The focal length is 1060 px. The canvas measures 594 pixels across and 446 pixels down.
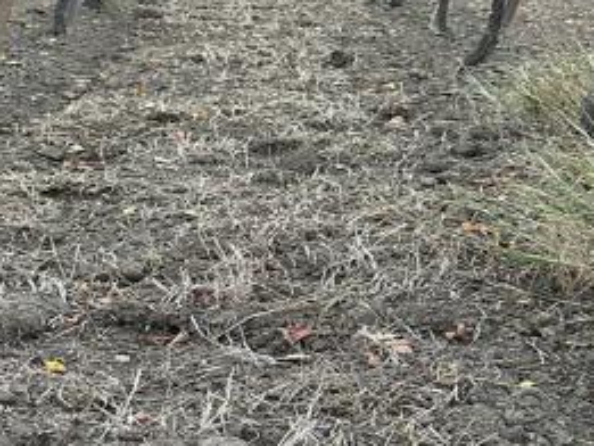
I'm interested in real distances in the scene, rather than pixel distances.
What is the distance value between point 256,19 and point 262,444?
1021 cm

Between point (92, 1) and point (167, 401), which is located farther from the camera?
point (92, 1)

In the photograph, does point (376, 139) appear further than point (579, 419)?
Yes

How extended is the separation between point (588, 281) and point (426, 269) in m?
0.64

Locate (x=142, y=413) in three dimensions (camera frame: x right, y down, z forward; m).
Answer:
(-0.47, 0.57, 3.16)

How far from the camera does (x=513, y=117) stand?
6876mm

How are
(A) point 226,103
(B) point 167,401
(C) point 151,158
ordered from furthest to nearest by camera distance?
1. (A) point 226,103
2. (C) point 151,158
3. (B) point 167,401

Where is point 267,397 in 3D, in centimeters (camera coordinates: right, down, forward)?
(-9, 55, 334)

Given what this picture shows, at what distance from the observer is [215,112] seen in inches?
283

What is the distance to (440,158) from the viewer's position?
616 centimetres

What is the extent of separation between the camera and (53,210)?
16.7 feet

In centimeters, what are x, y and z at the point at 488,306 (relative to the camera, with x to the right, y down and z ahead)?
(74, 33, 418)

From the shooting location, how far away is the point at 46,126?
6823 millimetres

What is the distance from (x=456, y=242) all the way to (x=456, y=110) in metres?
2.88

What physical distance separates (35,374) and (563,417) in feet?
5.54

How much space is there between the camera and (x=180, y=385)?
11.1ft

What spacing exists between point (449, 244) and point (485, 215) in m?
0.51

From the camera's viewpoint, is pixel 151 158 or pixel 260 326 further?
pixel 151 158

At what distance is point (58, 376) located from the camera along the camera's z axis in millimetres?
3354

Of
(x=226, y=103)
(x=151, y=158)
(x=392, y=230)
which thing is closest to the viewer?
(x=392, y=230)

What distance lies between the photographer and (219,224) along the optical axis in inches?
191

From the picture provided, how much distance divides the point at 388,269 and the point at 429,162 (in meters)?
1.74

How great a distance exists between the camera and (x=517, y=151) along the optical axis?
621cm
